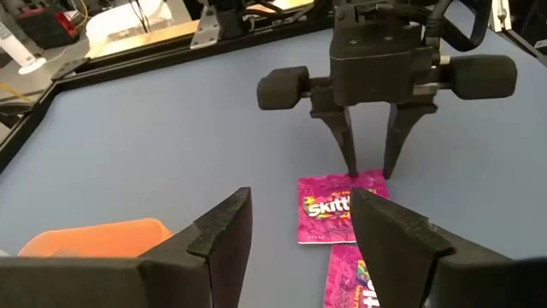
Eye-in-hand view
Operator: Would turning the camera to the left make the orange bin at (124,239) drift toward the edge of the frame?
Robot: no
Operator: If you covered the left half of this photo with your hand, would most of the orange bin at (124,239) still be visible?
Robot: no
